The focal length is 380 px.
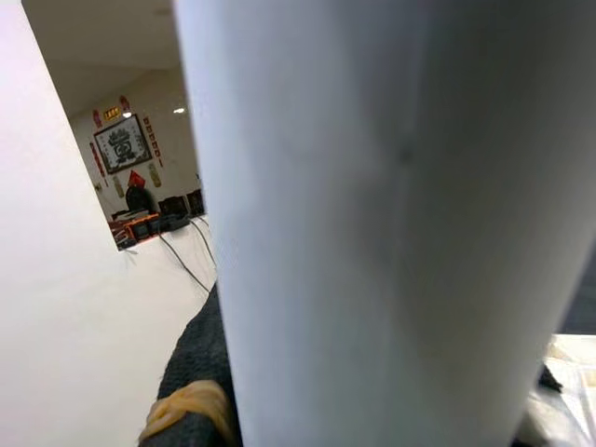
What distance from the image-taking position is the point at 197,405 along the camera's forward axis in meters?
0.066

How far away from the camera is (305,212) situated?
52mm

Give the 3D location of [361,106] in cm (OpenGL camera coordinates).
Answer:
(0.8, 1.4, -4.6)

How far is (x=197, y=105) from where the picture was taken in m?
0.055

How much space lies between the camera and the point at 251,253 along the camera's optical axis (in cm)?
5.7

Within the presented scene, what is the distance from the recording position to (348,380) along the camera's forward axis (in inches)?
2.30

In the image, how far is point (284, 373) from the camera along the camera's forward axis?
61mm

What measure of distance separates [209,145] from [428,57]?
0.105 feet

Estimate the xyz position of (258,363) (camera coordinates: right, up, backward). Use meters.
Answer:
(-0.007, -0.025, -0.063)

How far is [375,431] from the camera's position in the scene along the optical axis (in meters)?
0.061

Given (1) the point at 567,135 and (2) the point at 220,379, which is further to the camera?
(2) the point at 220,379

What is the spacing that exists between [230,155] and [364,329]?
0.032m

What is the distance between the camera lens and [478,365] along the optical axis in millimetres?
58

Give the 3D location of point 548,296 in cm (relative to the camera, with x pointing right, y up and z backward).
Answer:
(3.8, -1.2, -5.8)

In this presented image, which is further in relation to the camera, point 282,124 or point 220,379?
point 220,379

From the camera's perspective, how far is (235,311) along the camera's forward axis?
63mm

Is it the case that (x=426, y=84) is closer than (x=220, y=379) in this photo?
Yes

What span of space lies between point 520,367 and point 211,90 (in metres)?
0.064

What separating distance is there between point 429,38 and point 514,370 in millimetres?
53

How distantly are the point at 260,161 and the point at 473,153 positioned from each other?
1.08 inches
